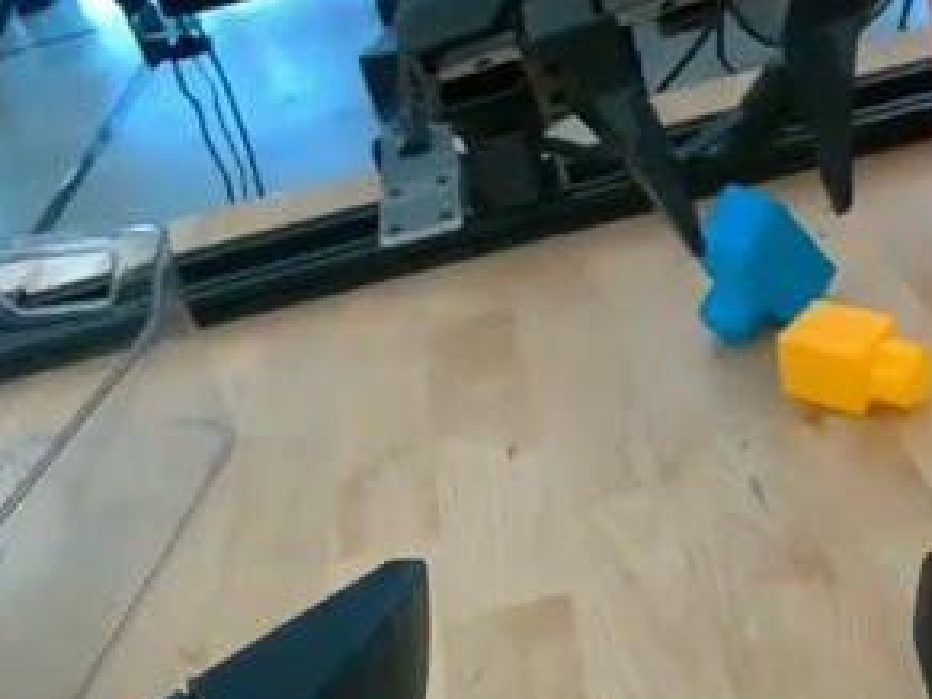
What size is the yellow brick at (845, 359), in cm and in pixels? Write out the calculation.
Actual size ≈ 5.9 cm
Opposite edges: (779, 359), (930, 359)
Apparent size = 930 - 779 = 151 px
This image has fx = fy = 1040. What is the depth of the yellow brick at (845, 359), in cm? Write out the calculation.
Depth = focal length · actual size / apparent size = 1040 · 5.9 / 151 = 40.6 cm
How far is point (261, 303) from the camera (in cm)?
61.3
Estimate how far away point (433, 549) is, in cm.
41.8
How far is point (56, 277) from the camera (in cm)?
65.6
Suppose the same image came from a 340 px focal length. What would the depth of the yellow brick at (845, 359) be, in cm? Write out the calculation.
Depth = focal length · actual size / apparent size = 340 · 5.9 / 151 = 13.3 cm
